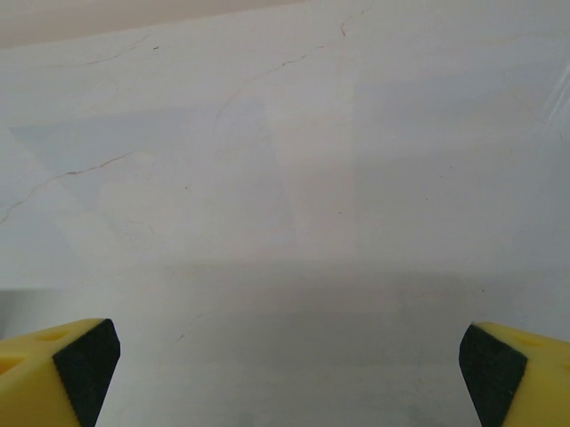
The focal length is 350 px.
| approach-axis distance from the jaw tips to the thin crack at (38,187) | 16.1 cm. |
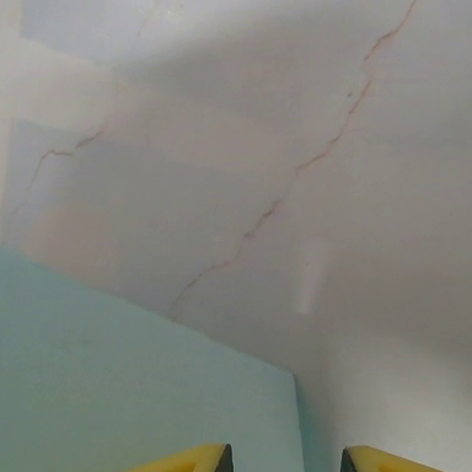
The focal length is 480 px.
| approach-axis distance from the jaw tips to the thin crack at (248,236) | 7.9 cm. |
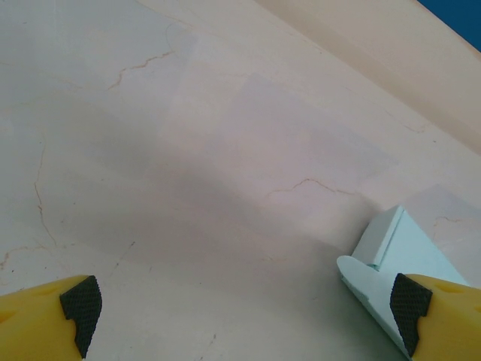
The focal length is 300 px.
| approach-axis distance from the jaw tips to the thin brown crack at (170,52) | 28.8 cm. |
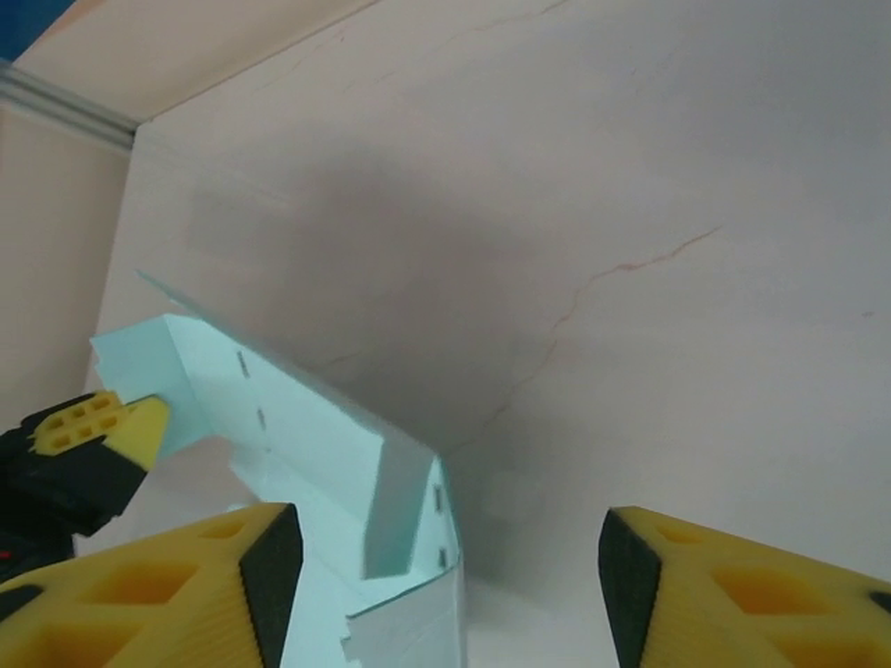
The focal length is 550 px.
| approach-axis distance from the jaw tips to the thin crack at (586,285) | 19.0 cm. |
